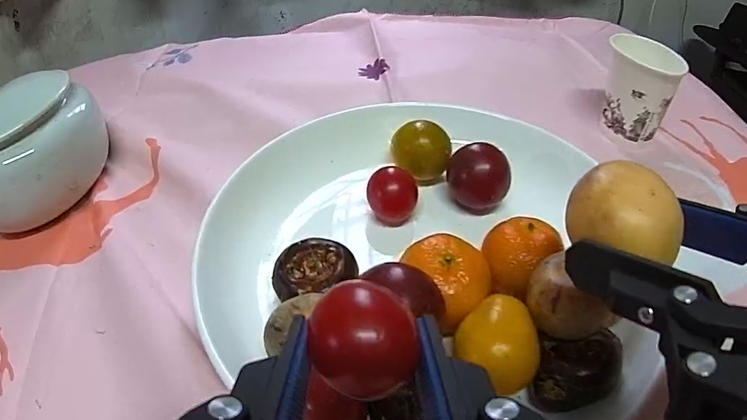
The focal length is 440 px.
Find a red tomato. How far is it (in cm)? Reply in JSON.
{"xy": [362, 346], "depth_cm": 10.2}
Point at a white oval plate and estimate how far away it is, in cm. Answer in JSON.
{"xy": [303, 186], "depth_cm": 27.0}
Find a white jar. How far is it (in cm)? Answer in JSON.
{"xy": [32, 147], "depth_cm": 22.9}
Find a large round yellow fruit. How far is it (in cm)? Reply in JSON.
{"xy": [623, 205], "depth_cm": 12.1}
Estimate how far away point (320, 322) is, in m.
0.11
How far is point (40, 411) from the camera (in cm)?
16.4
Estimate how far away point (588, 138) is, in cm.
32.3
